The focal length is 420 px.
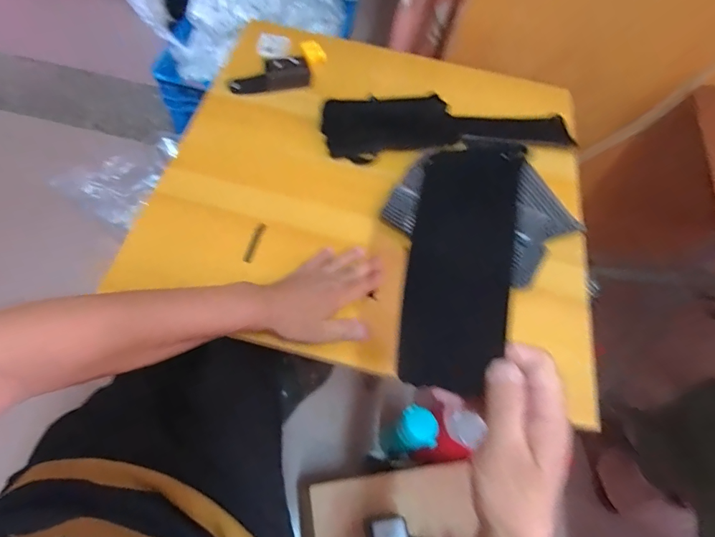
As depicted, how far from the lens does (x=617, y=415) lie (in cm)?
98.9

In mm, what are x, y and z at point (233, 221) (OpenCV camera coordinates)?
(-170, -64, 557)

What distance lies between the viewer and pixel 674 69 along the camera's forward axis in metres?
0.840

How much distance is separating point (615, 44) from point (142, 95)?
4.221 feet

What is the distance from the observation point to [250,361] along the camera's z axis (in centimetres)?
63.0

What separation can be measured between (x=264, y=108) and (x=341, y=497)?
62.5 centimetres

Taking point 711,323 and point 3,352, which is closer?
point 3,352

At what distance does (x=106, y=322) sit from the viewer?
0.341 m

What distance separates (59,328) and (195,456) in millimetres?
303

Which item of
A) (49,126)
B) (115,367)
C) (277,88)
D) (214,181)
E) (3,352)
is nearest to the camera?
(3,352)

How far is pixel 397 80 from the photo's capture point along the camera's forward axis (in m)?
0.713

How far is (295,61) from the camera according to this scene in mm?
686

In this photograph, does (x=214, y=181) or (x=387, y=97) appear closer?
(x=214, y=181)

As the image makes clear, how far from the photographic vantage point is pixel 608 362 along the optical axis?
99.3 cm

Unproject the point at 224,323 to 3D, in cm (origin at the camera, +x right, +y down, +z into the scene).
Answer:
(-13.6, 5.5, 41.4)

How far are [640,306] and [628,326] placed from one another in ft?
0.155

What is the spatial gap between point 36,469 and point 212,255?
314mm

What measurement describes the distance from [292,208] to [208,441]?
341mm

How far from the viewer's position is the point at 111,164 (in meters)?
0.980

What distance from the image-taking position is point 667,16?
775mm

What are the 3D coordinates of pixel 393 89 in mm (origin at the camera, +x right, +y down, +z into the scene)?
(55, -294, 702)

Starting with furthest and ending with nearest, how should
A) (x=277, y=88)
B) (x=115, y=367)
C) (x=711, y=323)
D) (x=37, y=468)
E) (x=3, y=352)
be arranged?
(x=711, y=323), (x=277, y=88), (x=37, y=468), (x=115, y=367), (x=3, y=352)
